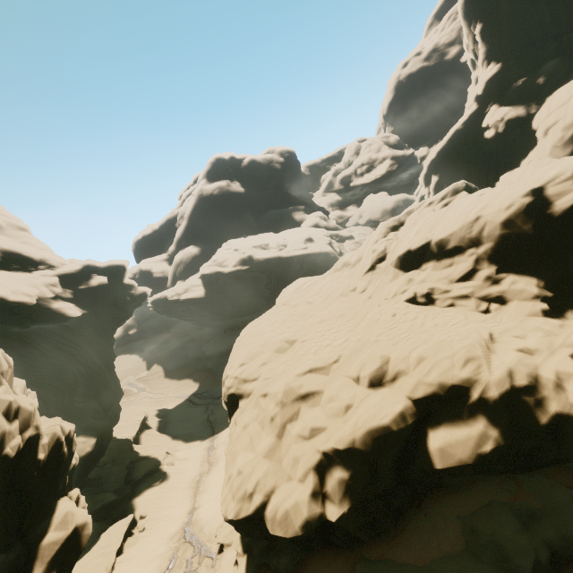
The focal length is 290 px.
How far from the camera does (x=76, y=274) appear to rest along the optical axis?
1185 inches

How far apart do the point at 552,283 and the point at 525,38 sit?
42697 millimetres

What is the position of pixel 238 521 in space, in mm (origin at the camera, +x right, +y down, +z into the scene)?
(-1758, 8626, 10516)

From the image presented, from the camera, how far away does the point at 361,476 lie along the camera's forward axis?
9.75 m

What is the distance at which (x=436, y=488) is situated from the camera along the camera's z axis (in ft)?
34.2

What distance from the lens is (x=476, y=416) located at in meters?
8.98

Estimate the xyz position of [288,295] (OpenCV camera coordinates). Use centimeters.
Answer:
(17, 66, 2230)

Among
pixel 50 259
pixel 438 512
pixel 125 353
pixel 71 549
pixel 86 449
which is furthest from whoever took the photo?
pixel 125 353

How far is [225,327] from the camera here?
5747 cm

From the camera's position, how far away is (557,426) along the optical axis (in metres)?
8.31

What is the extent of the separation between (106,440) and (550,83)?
58156 mm

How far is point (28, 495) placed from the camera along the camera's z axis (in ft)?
35.0

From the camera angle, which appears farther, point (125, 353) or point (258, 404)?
point (125, 353)

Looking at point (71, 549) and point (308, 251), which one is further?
point (308, 251)

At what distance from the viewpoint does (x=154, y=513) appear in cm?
2080

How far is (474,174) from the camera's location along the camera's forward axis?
38.9 meters

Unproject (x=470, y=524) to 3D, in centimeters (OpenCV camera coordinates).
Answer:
(596, 770, 928)

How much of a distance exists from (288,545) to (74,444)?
12012 millimetres

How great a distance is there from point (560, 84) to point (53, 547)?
54841mm

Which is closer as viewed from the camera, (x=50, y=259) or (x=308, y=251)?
(x=50, y=259)

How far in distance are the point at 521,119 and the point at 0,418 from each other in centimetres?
5021

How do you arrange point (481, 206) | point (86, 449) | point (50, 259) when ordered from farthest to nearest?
point (50, 259)
point (86, 449)
point (481, 206)

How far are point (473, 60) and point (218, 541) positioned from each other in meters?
64.0
